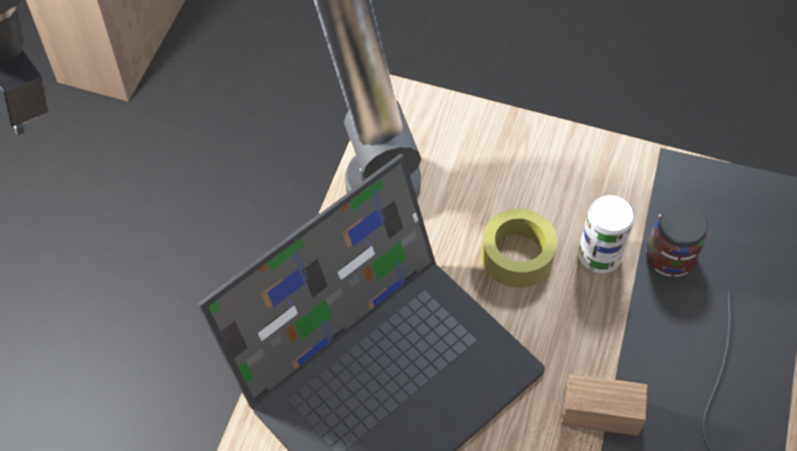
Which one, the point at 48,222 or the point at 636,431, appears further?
the point at 48,222

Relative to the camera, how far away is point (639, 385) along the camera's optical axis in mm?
1646

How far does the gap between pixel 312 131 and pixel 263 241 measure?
0.305 metres

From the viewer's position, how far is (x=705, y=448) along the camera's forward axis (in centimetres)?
165.8

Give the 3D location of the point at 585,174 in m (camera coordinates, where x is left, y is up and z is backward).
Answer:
(-0.296, 0.081, -1.902)

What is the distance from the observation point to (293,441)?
165.1cm

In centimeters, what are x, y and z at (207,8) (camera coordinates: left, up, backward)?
(46.3, 52.4, -289.6)

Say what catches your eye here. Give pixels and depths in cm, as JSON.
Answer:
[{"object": "laptop", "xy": [365, 333], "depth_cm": 173.9}, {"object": "can", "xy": [605, 234], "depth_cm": 170.9}]

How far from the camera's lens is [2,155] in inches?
104.94

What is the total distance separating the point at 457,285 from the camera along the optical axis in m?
1.781

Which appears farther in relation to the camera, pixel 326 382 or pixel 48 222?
pixel 48 222

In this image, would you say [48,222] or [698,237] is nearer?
[698,237]

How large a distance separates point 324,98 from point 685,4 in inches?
35.99

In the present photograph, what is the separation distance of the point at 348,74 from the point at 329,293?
31.1cm

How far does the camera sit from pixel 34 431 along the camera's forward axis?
2321 millimetres

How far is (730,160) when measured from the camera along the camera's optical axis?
2664mm

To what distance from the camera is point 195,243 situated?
2.546 meters

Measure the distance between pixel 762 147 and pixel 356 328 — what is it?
1.327 m
